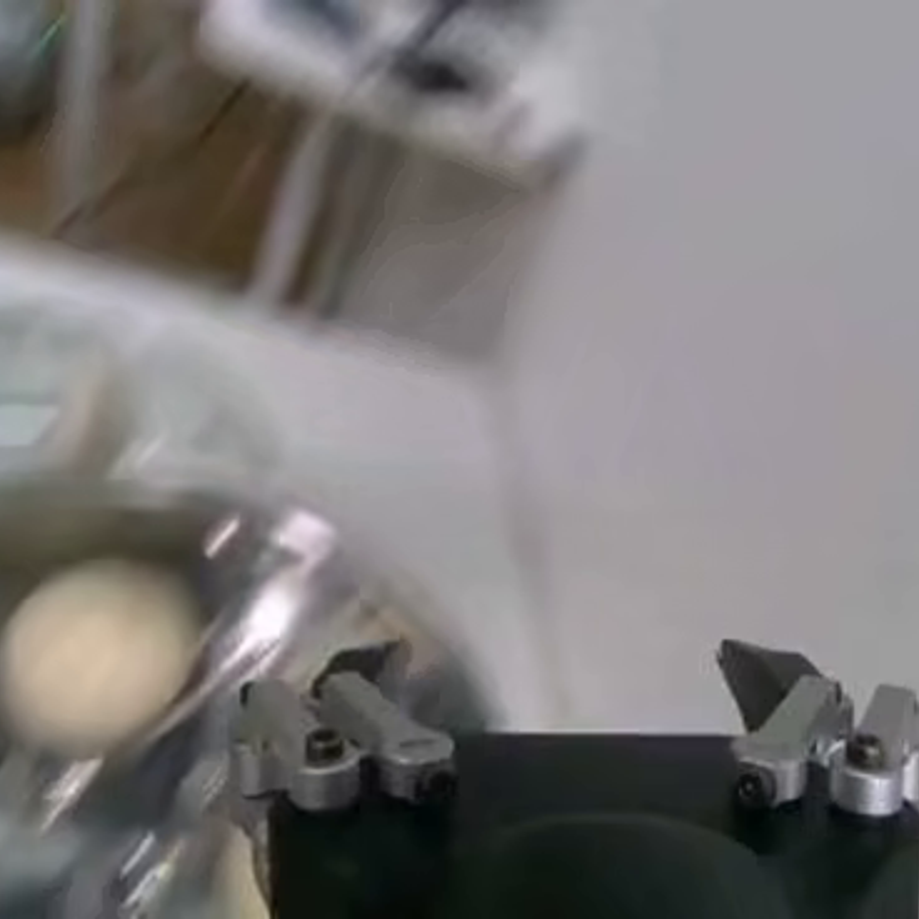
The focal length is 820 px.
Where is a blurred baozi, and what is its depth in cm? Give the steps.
Pixel: (96, 655)
Opposite edges: (41, 585), (144, 722)
Span in pixels = sqrt((144 - 41)^2 + (722 - 585)^2) = 171 px
Real span: about 7.6 cm
Distance from the camera = focal length * real span / span in pixels = 820 * 7.6 / 171 = 36.4 cm
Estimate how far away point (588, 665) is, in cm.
63.4
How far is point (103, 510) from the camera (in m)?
0.364
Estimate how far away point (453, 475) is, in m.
0.736
